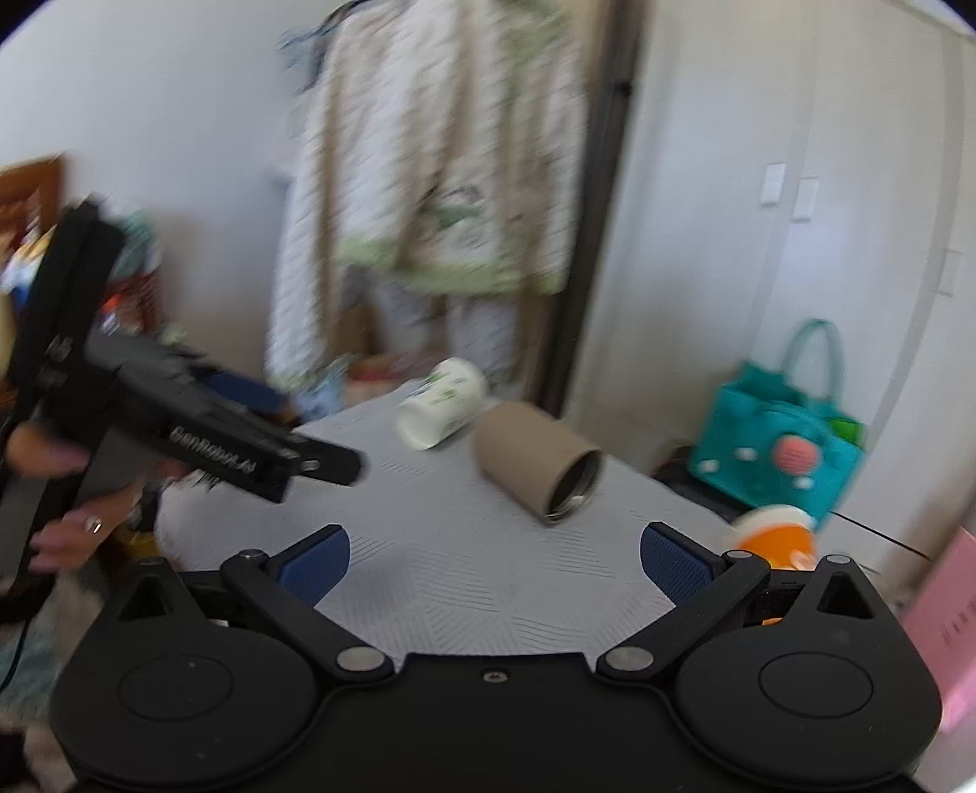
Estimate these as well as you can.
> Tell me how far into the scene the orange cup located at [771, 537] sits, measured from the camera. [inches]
12.1 inches.
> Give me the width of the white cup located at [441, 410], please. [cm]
6.4 centimeters.
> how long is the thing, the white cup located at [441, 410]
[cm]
10.9 centimeters.
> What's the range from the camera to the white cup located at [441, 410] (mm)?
439 millimeters.
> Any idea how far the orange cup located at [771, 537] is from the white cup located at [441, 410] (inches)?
12.6 inches.
